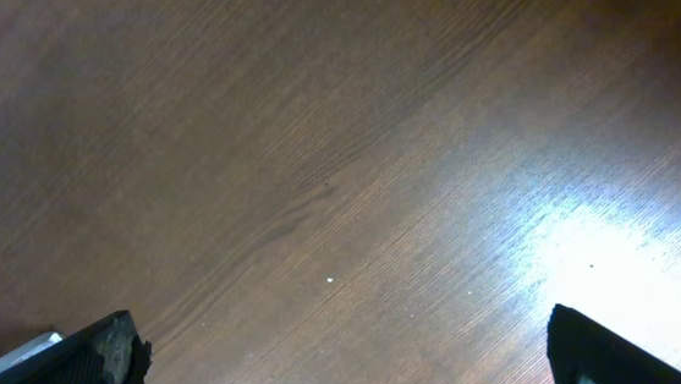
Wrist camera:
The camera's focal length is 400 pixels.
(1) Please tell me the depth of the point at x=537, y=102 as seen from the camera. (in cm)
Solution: 36.1 centimetres
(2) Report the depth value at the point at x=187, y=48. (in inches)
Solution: 13.9 inches
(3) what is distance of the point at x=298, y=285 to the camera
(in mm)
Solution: 378 millimetres
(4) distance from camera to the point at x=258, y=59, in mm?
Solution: 354 millimetres
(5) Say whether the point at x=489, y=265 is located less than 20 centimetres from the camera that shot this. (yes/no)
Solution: No
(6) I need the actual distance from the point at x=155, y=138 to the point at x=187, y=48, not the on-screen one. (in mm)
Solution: 88 millimetres
